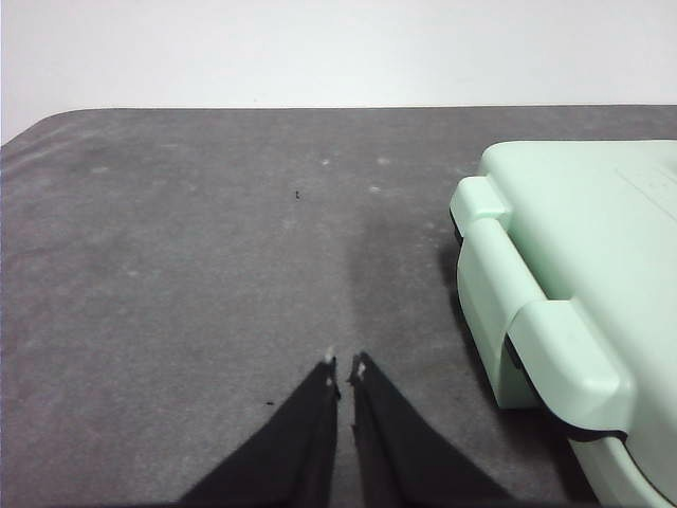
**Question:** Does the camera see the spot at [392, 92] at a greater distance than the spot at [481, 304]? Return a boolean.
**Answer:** true

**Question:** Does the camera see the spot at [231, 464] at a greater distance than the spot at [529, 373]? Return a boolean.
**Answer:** false

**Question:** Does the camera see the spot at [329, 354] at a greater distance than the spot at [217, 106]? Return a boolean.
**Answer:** false

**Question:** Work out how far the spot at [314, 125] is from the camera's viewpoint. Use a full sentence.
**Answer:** The image puts the spot at [314, 125] at a depth of 625 millimetres.

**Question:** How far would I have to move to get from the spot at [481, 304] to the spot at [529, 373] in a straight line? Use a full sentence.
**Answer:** Taking depth into account, the spot at [481, 304] and the spot at [529, 373] are 60 millimetres apart.

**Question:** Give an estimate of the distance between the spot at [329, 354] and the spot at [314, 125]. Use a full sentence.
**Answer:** Taking depth into account, the spot at [329, 354] and the spot at [314, 125] are 414 millimetres apart.

